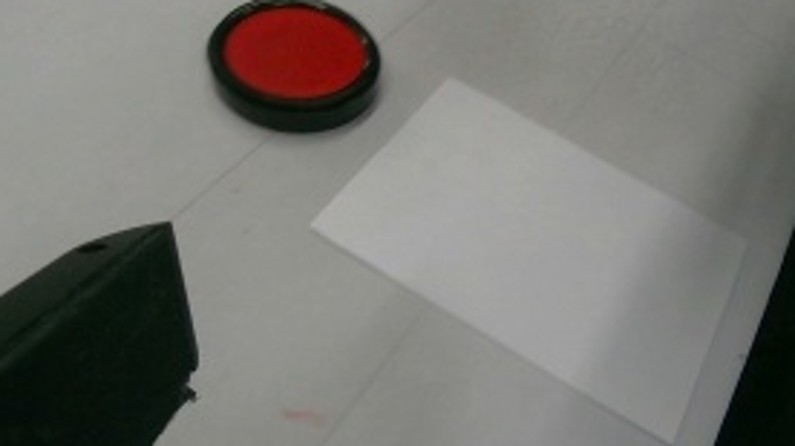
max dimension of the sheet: 14.9 cm.
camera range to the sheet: 24.0 cm.
